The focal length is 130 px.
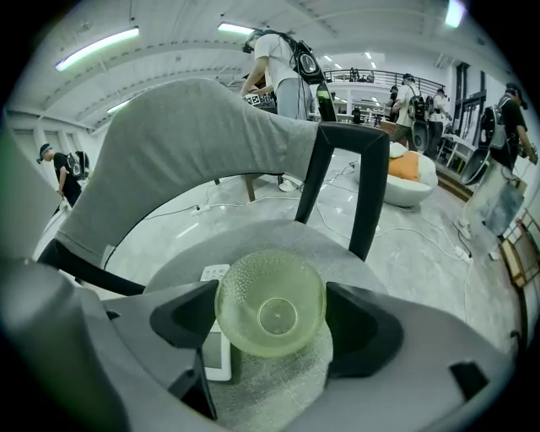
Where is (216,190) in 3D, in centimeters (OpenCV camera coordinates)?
(-64.3, -38.1, 148.9)

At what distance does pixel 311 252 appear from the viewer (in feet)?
0.725

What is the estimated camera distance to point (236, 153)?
26.7 cm

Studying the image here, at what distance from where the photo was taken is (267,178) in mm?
1511

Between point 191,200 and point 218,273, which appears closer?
point 218,273

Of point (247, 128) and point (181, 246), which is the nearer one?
point (247, 128)

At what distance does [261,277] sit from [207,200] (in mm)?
1439

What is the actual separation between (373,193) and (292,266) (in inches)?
6.03

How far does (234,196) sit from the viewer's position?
4.307 feet

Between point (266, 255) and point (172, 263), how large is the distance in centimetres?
26.5

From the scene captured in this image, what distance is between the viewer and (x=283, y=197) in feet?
3.876

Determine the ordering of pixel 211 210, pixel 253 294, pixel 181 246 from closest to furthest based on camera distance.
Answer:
1. pixel 253 294
2. pixel 181 246
3. pixel 211 210

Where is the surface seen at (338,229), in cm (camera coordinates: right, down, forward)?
(49.3, 6.2, 83.4)

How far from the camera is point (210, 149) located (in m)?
0.256

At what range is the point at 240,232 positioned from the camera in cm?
28.8

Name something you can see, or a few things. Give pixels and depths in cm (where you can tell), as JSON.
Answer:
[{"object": "bowl", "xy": [270, 301], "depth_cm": 7.7}, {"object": "remote", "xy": [218, 349]}]

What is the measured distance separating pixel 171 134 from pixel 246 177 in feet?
2.733

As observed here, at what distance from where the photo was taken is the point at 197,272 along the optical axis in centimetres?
21.3
